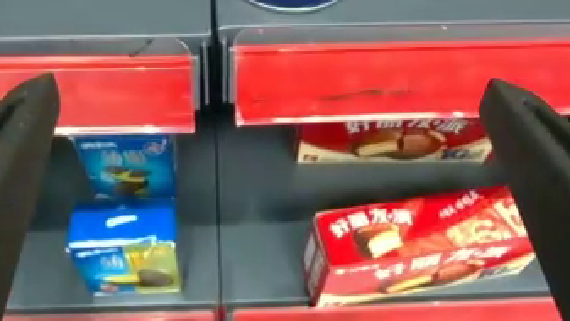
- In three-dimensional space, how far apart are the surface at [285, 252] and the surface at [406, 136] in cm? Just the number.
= 18.1
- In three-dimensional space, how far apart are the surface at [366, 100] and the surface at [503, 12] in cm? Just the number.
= 7.8
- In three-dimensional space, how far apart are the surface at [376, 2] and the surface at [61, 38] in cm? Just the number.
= 15.1
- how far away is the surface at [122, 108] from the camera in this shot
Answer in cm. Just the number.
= 25.7
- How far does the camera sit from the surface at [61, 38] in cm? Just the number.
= 24.4
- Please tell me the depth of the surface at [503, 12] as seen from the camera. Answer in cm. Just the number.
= 27.1
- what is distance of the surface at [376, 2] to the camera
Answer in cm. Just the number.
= 26.8
